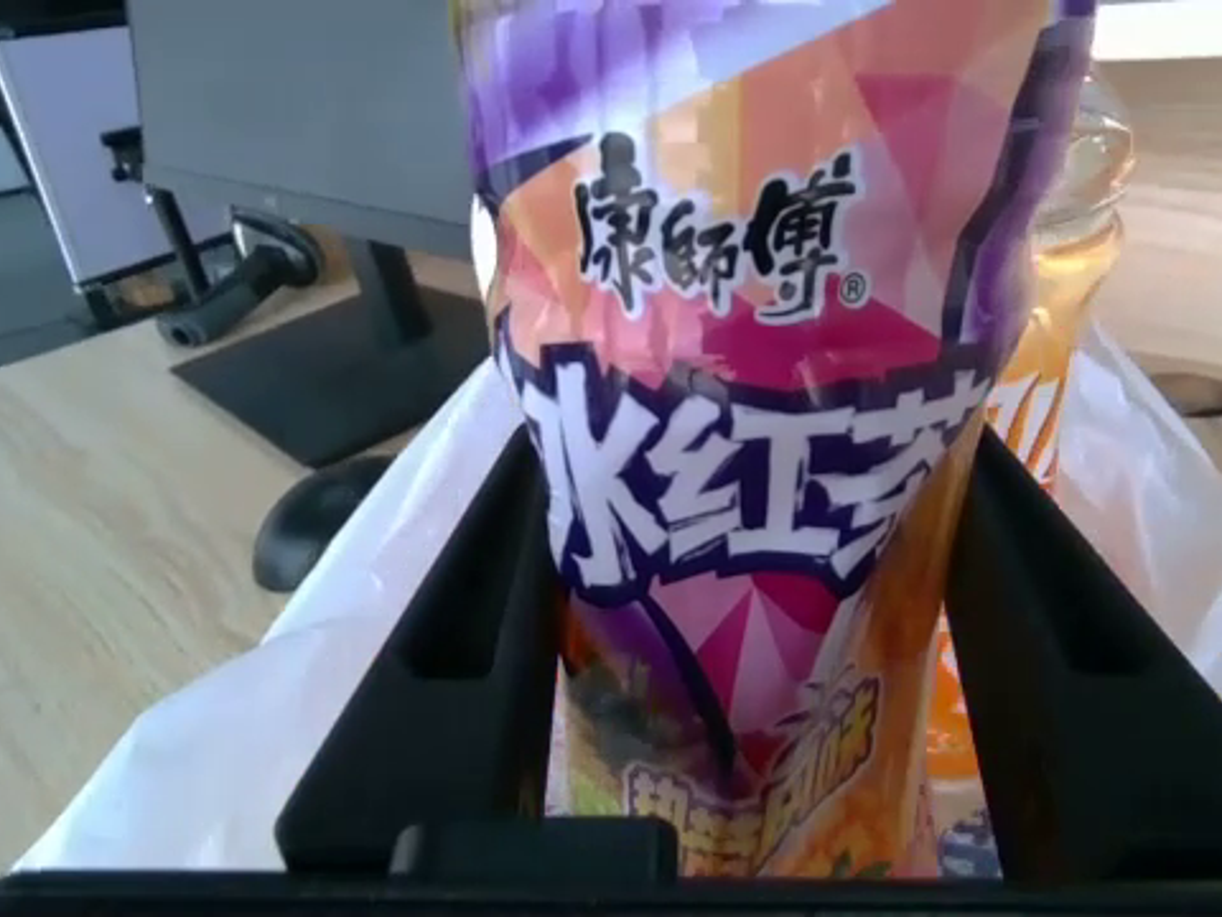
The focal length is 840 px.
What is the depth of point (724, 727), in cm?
9.7
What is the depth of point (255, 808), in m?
0.198
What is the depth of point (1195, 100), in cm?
36.8
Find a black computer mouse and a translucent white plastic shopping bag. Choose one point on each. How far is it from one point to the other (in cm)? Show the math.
Black computer mouse: pixel (304, 520), depth ≈ 36.0 cm
Translucent white plastic shopping bag: pixel (179, 801), depth ≈ 18.6 cm
Difference across the image ≈ 7.4 cm
Depth difference = 36.0 - 18.6 = 17.4 cm
Straight-line distance = √(difference across the image² + depth difference²) = √(7.4² + 17.4²) = 18.9 cm
